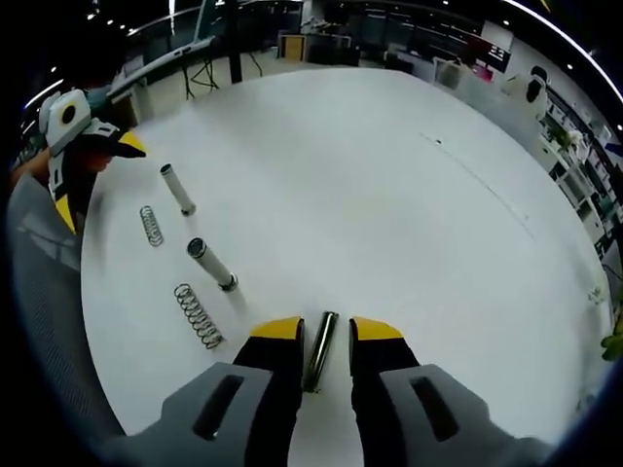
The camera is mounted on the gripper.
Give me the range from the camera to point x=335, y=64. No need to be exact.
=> Maybe 358 cm.
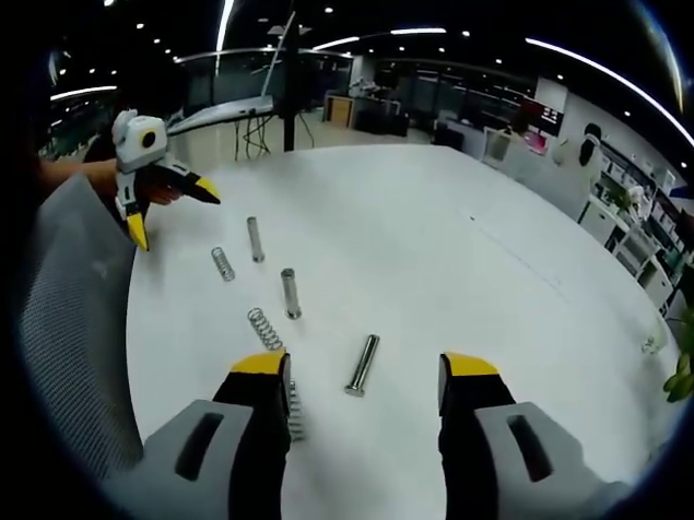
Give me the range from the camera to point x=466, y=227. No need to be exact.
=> Maybe 39 cm.
